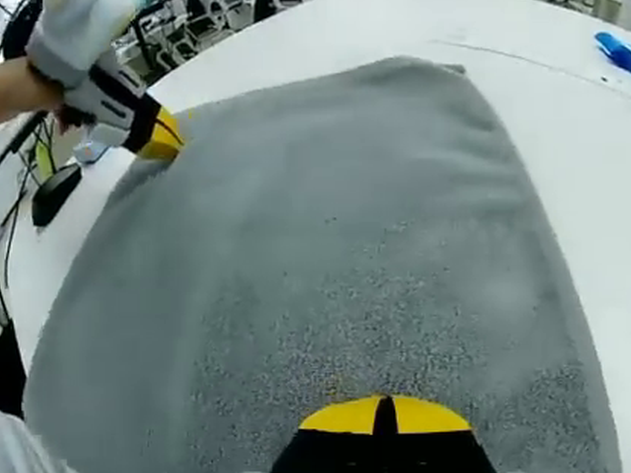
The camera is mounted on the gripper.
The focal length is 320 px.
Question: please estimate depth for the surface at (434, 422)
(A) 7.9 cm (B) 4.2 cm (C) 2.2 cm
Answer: (A)

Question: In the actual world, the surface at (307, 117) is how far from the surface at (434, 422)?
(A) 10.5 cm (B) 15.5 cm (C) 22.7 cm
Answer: (C)

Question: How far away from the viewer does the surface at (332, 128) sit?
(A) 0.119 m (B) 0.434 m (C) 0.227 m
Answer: (C)

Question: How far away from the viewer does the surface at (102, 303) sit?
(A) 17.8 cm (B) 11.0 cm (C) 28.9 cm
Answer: (A)

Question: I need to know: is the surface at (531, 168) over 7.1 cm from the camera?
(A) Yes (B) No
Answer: (A)

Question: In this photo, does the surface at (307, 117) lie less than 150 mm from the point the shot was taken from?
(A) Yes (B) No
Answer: (B)

